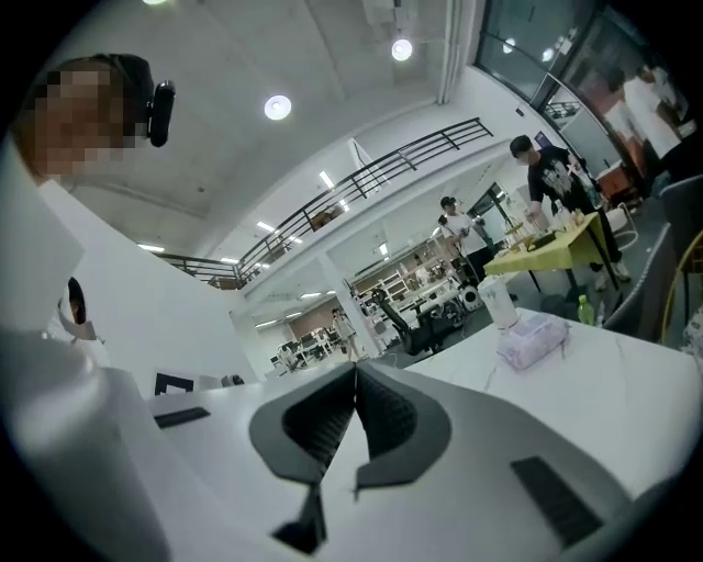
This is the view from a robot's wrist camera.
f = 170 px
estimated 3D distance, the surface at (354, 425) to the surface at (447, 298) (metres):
3.07
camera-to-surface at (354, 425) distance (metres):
0.42
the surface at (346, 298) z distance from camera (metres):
3.24
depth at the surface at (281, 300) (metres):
4.64
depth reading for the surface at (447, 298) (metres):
2.92
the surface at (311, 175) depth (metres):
4.37
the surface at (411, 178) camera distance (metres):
3.01
